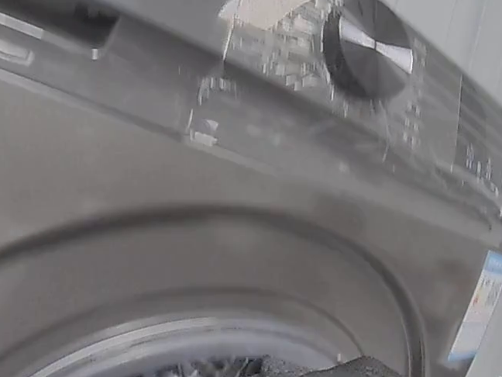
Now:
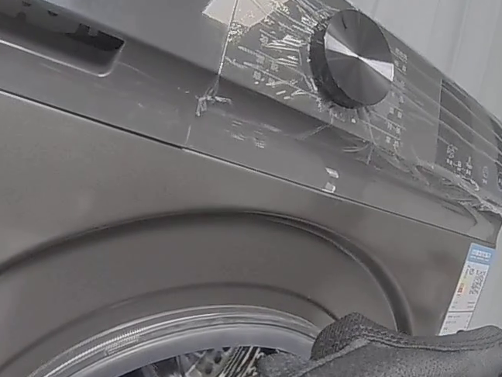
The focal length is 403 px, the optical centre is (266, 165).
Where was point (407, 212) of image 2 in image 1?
[424, 216]
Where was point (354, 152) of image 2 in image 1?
[367, 149]
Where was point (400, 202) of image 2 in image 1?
[416, 204]
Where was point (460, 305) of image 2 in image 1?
[474, 317]
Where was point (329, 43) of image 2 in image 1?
[345, 29]
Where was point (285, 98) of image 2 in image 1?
[295, 87]
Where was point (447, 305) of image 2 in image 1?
[461, 317]
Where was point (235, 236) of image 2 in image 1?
[239, 235]
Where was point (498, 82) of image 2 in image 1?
out of view
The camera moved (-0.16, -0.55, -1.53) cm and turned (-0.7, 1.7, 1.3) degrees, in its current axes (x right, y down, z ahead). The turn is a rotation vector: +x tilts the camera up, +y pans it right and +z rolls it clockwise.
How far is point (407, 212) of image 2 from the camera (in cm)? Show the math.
In image 1: (424, 216)
Lens distortion: too large to triangulate
Depth by eye ≈ 29.7 cm
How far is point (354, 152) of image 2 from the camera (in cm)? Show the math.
In image 1: (367, 149)
Lens distortion: small
Without the rotation = (367, 149) rotated by (0.7, -1.7, -1.3) degrees = (354, 142)
Shift in y = 142 − 152 = -10 px
Pixels from centre = 142 − 165 = -23 px
Depth = (focal length × move down − pixels from centre × move ahead) / shift = (403 × (-0.55) − (-23) × (-1.53)) / (-10) = (-221.65 − 35.19) / (-10) = -256.84 / (-10) = 25.7 cm
